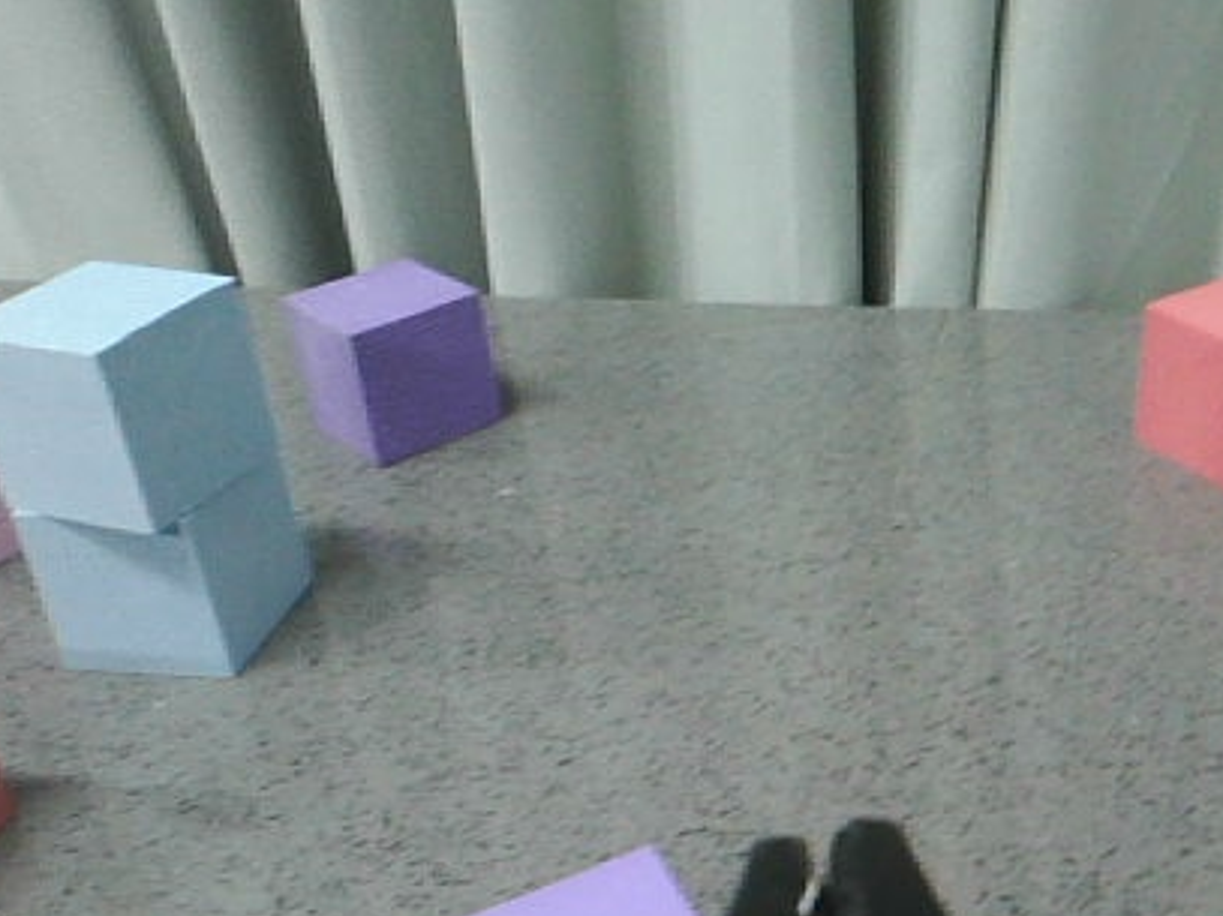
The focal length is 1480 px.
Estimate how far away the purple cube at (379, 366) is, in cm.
62.3
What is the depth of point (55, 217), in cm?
80.4
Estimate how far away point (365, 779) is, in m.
0.446
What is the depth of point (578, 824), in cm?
42.4
